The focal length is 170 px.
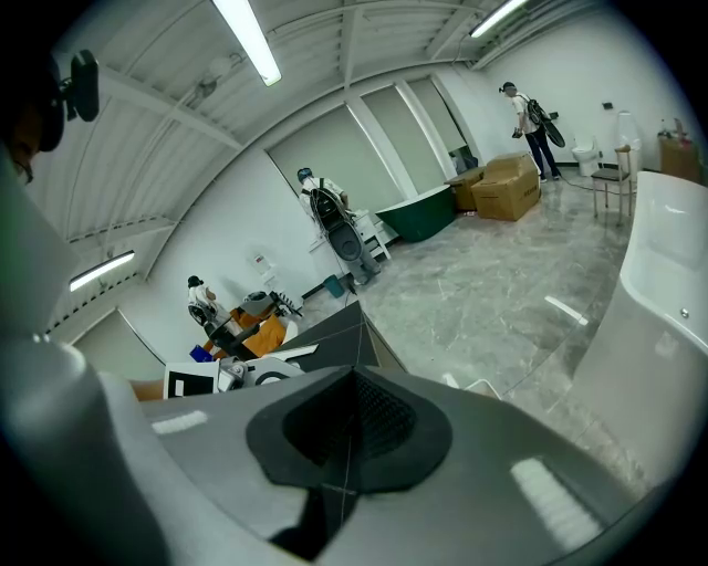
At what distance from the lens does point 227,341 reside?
0.411 metres

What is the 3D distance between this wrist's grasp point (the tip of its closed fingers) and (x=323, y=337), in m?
0.329

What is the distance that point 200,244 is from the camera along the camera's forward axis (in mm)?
2461

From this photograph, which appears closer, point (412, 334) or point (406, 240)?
point (412, 334)

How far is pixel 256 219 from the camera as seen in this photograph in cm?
250.7

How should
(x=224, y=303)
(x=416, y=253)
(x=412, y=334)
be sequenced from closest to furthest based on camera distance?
(x=412, y=334), (x=416, y=253), (x=224, y=303)

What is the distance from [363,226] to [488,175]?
6.043ft

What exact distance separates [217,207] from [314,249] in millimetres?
2008

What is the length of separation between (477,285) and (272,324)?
6.820ft

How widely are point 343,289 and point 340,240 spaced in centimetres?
80.2

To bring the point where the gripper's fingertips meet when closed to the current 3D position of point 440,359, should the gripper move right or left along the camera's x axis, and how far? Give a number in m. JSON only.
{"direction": "right", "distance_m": 0.541}

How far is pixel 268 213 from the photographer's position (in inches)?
98.84

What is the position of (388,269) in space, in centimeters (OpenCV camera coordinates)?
(48.1, -17.6, 223.5)

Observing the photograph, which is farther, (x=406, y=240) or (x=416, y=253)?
(x=406, y=240)

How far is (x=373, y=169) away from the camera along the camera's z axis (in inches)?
98.68

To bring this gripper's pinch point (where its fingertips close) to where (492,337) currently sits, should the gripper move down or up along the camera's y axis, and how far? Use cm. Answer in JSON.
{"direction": "down", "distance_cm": 27.5}

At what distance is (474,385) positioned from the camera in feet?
1.884

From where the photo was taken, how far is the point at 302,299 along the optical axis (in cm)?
310.7

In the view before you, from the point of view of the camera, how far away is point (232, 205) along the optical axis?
2.347 m

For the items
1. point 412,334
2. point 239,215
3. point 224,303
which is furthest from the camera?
point 224,303

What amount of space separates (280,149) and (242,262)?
81.28 inches

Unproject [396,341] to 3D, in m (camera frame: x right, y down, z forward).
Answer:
(0.332, 0.453, 1.223)

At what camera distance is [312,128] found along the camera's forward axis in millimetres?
2134

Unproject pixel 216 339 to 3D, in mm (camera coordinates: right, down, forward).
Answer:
(-401, 169, 394)

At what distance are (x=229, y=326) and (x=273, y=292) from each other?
40.94 inches

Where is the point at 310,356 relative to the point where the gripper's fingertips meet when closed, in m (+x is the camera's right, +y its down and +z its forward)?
(-0.097, 0.127, 0.272)

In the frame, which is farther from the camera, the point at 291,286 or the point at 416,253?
the point at 291,286
